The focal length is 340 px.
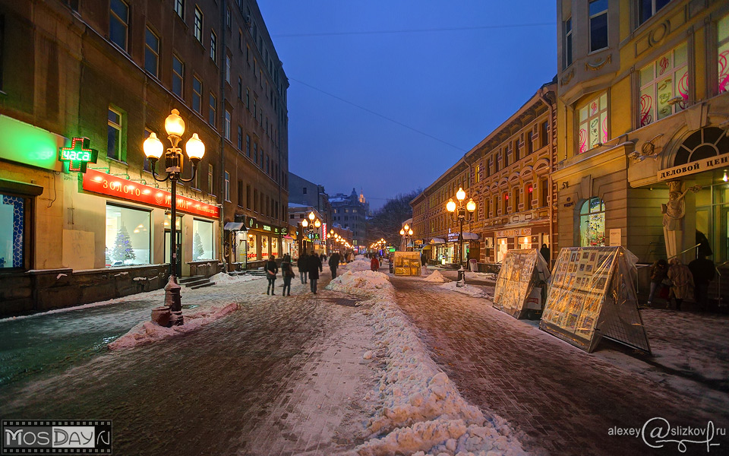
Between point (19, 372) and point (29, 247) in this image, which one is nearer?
point (19, 372)

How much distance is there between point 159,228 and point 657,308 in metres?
18.7

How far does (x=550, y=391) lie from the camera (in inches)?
174

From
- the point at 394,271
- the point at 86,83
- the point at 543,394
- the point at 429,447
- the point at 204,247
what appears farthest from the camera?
the point at 394,271

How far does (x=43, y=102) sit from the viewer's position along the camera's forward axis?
30.5 feet

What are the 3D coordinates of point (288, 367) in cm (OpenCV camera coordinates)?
(-120, 220, 532)

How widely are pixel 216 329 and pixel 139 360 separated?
231 cm

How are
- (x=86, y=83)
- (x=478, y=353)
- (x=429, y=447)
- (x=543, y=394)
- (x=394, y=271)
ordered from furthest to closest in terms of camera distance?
(x=394, y=271) > (x=86, y=83) > (x=478, y=353) > (x=543, y=394) > (x=429, y=447)

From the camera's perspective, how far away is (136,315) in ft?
29.7

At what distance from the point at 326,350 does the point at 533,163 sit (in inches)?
851

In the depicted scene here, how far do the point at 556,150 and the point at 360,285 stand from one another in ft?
47.6

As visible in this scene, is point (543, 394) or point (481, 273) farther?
point (481, 273)

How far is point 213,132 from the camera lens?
20797 millimetres

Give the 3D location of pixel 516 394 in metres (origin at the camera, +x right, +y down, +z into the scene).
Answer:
(1.96, 2.14, 4.35)

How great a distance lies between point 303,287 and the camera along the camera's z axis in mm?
16891

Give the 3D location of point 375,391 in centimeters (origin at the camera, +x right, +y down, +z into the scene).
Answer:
(14, 210, 433)

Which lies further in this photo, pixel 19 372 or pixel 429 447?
pixel 19 372

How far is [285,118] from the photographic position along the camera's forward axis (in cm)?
4166

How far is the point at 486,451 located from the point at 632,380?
3437mm

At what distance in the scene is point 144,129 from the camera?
14.1 meters

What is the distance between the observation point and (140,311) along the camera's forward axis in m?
9.72

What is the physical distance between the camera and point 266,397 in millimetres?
4238

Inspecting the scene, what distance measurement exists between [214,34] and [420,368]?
24360 mm
